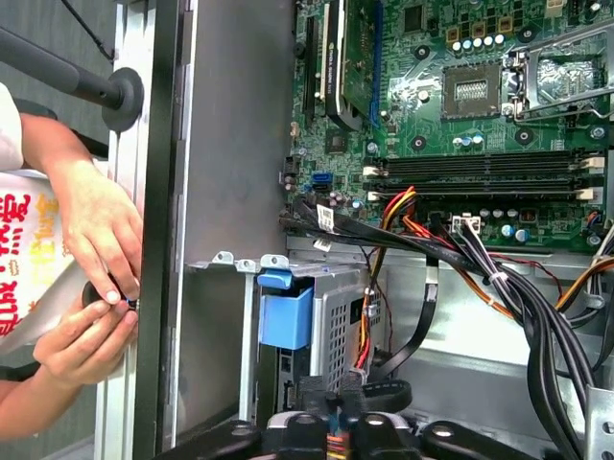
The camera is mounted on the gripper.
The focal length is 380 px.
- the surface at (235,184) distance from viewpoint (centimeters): 29
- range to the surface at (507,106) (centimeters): 28
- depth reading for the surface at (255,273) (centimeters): 21
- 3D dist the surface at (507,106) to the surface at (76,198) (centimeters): 46
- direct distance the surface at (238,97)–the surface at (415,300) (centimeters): 22
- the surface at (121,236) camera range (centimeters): 44
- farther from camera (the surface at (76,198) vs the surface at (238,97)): surface at (76,198)
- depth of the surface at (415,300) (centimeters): 32
